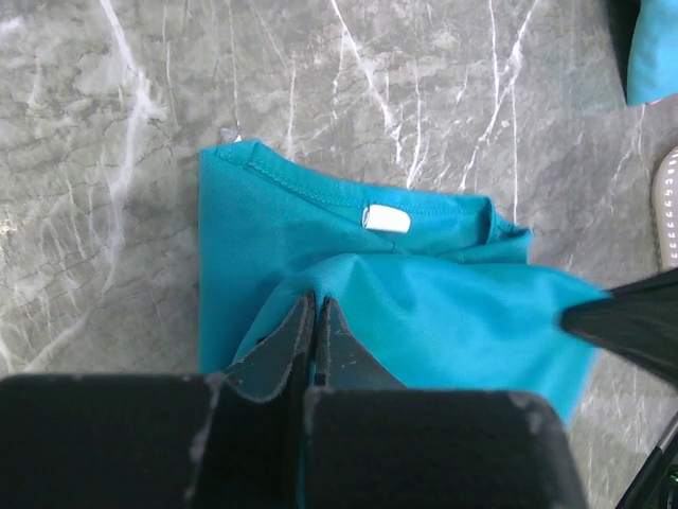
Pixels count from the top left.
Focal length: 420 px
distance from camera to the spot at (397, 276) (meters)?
0.194 meters
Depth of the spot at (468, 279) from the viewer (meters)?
0.212 meters
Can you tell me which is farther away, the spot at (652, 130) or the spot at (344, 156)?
the spot at (652, 130)
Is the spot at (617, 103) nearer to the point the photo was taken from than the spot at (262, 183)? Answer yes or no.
no
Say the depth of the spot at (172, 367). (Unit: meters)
0.173 meters
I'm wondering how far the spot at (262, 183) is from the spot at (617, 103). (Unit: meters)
0.380 meters
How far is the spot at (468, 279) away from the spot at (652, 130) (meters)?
0.379 meters
